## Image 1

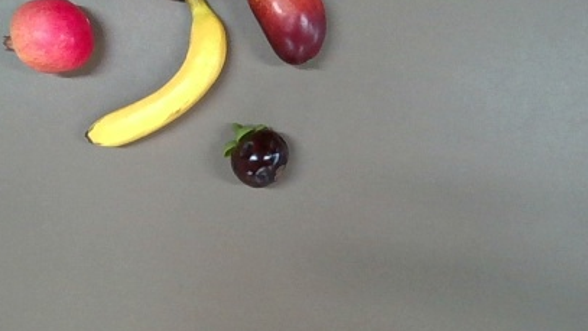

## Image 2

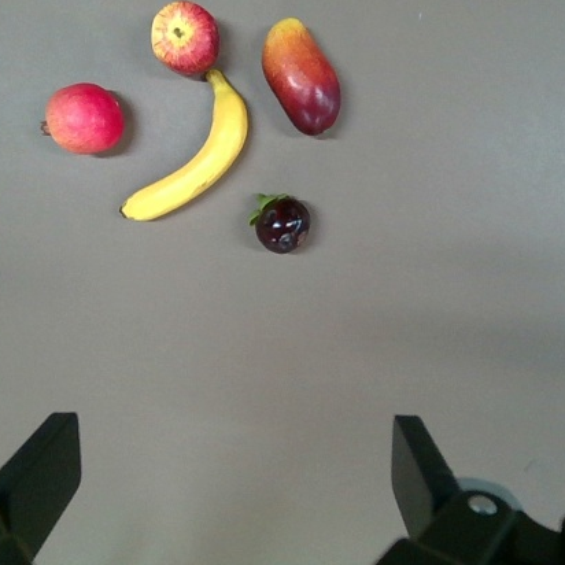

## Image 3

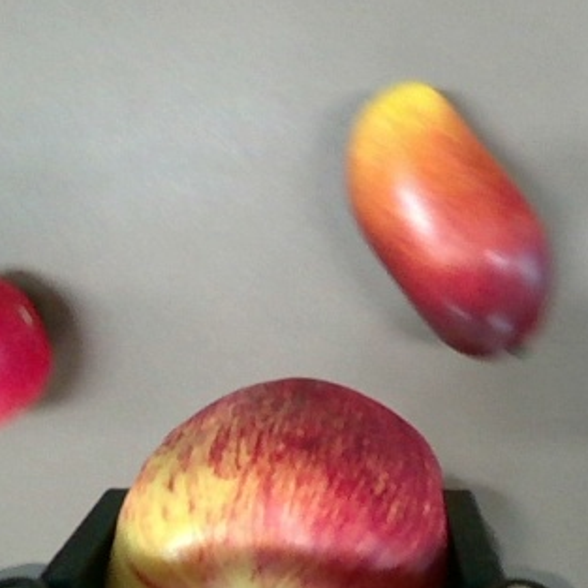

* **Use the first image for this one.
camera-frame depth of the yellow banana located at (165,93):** 566 mm
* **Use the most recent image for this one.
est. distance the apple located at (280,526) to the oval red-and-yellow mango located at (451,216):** 187 mm
